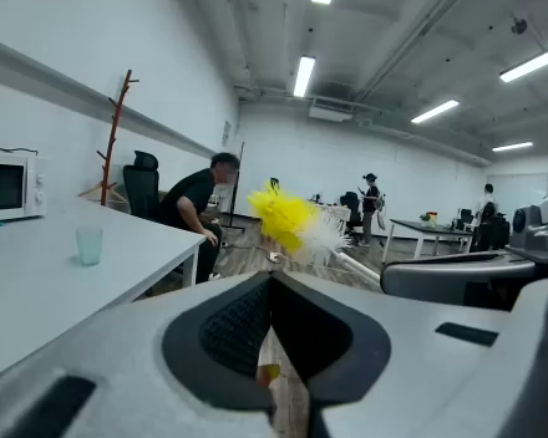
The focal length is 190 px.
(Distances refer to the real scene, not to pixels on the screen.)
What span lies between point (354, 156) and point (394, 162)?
113.0 cm

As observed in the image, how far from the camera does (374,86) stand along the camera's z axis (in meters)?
2.787

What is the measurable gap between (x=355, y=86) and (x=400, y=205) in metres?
3.144

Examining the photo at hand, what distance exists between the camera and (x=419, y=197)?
4.340 m

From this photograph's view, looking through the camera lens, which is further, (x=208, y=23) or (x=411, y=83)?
(x=411, y=83)

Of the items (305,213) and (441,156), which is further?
(441,156)

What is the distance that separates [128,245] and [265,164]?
12.909ft

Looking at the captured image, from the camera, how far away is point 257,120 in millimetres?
4063

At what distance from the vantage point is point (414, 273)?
111 millimetres

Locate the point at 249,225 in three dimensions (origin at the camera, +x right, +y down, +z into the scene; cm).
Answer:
(-49.9, 14.7, 390.1)

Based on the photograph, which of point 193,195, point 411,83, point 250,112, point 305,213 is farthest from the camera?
point 250,112

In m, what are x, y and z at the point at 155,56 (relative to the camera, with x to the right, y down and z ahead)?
(-1.068, -1.385, 1.089)

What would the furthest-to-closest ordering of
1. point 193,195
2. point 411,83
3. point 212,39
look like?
point 411,83 → point 212,39 → point 193,195

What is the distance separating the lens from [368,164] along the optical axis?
4223mm

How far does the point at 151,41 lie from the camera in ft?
3.157

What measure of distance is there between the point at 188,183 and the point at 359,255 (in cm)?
295.7

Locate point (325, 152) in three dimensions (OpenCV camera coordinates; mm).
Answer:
(1243, -1549, 4181)

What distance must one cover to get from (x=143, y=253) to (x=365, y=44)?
3.501 m

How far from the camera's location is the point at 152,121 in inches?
56.74

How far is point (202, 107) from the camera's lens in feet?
7.472

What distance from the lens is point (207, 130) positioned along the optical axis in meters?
2.633

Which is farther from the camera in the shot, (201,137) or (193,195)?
(201,137)

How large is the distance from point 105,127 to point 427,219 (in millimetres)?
3784
